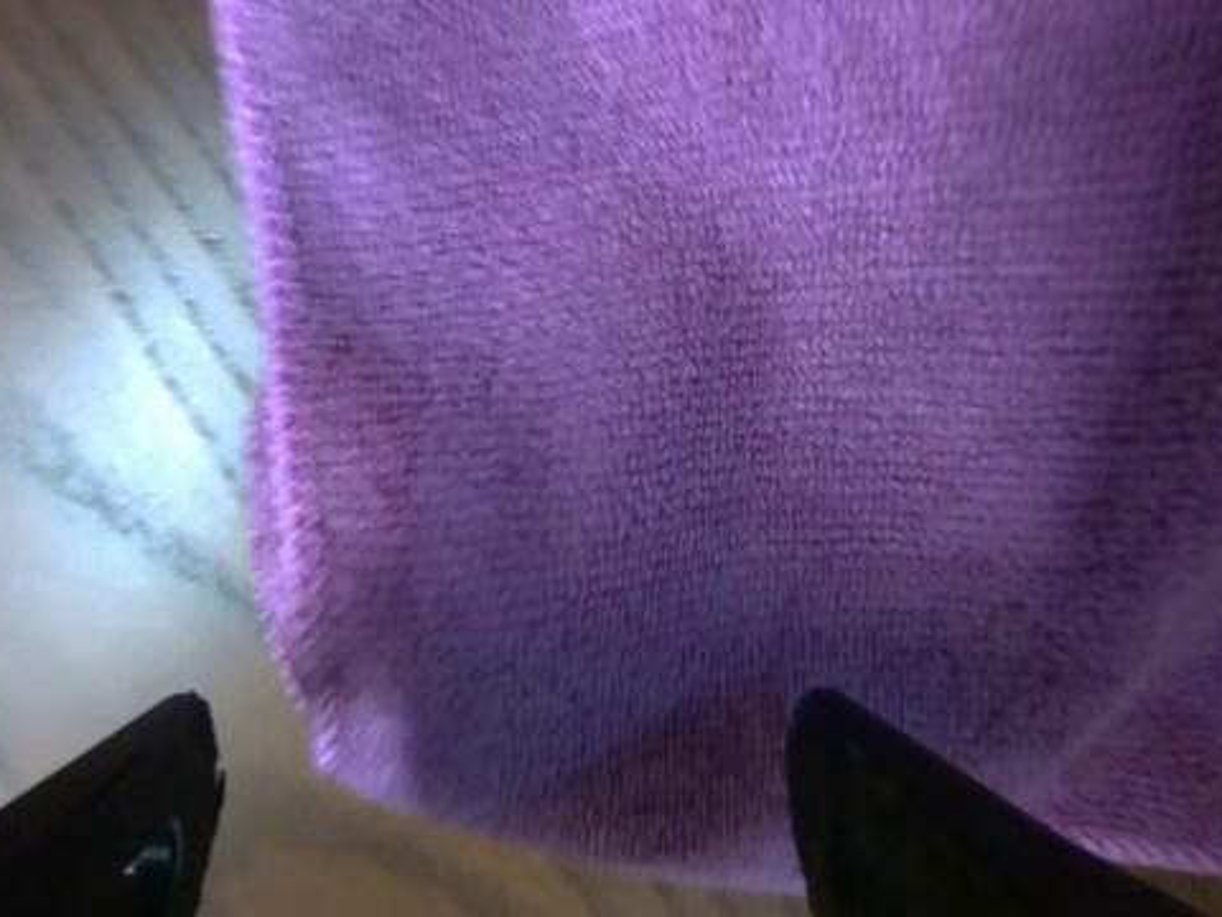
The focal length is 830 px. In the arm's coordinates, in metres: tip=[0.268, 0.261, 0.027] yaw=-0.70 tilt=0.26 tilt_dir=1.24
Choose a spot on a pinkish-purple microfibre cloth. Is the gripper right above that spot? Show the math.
Pinkish-purple microfibre cloth: at (754, 383)
Where the gripper would land: (503, 685)
Error right in the image ≈ 0.031 m
Error up in the image ≈ 0.042 m
Image right, in the arm's axes = (cos(yaw), sin(yaw)) = (cos(-0.70), sin(-0.70)) = (0.765, -0.644)
Image up, in the arm's axes = (-sin(yaw), cos(yaw)) = (0.644, 0.765)
Move = error right × image right + error up × image up = 0.031 × (0.765, -0.644) + 0.042 × (0.644, 0.765) = (0.051, 0.012) m
Target = tip + move = (0.268, 0.261) + (0.051, 0.012) = (0.319, 0.273) m
Length of the move = √(0.051² + 0.012²) = 0.052 m
Lined up (within 0.02 m)? 0.052 ≥ 0.02, so no
